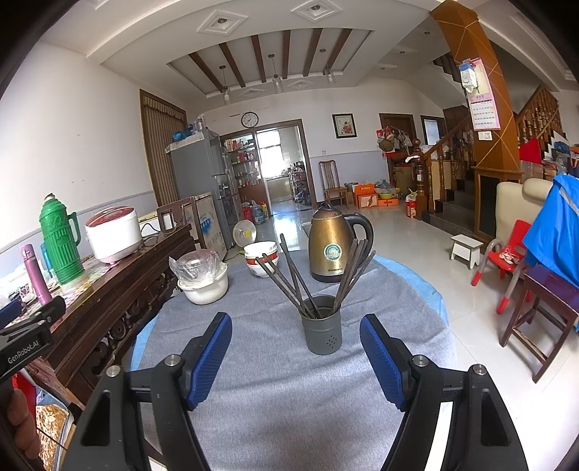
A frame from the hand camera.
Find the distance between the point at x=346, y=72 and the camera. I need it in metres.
3.018
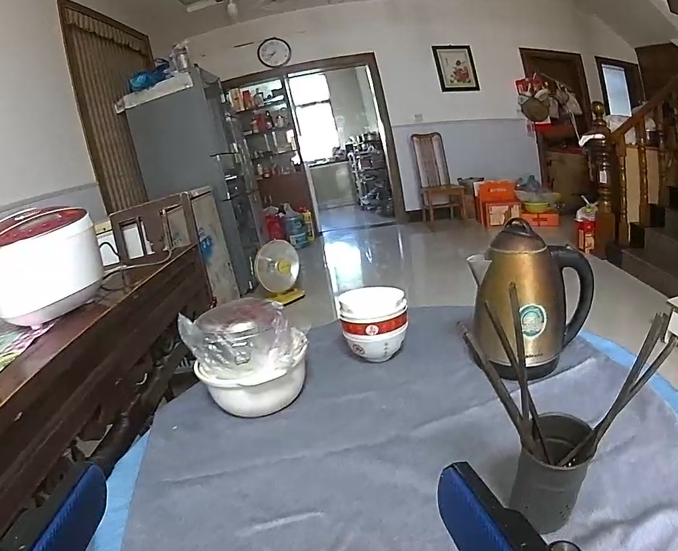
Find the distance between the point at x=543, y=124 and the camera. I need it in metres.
4.416
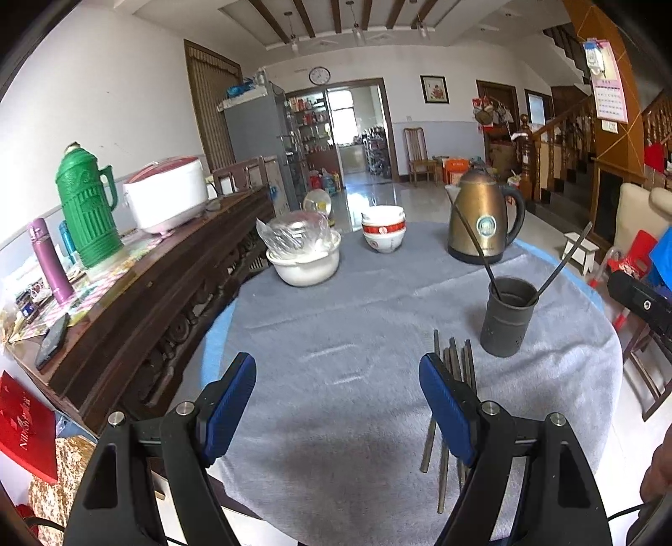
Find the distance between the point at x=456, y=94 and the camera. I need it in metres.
3.281
